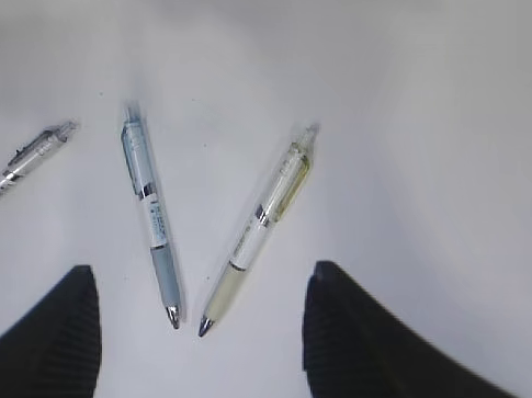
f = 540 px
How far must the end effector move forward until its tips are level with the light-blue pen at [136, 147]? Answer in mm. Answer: 220
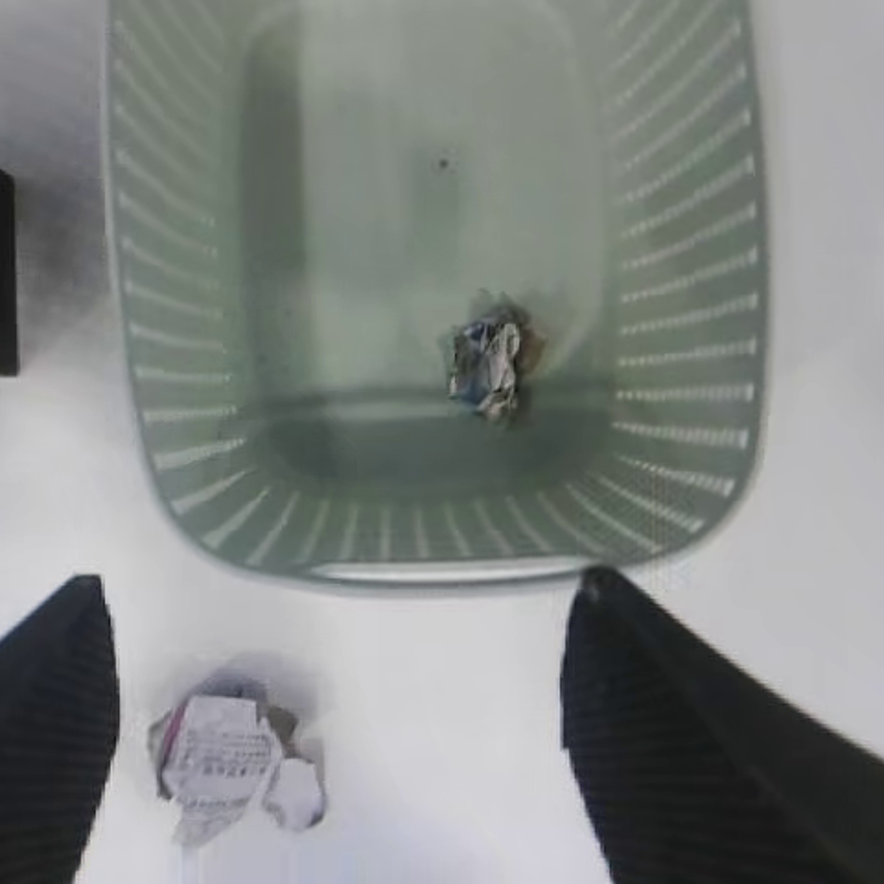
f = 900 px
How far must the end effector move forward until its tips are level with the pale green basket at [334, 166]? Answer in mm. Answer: 214
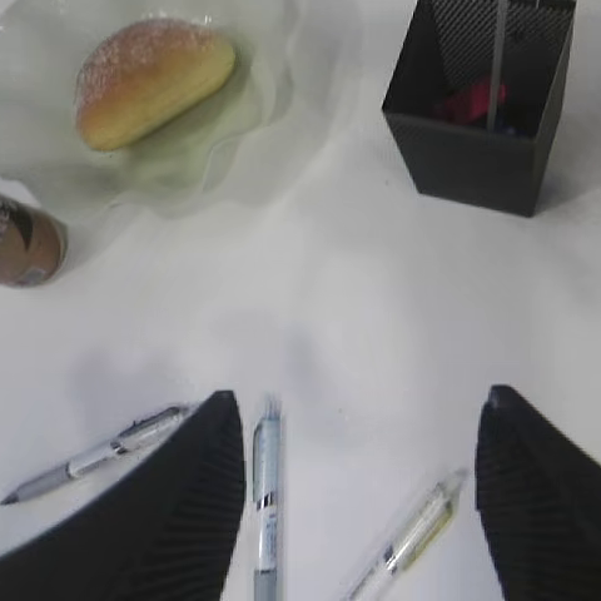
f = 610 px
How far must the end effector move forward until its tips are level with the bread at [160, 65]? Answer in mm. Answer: 308
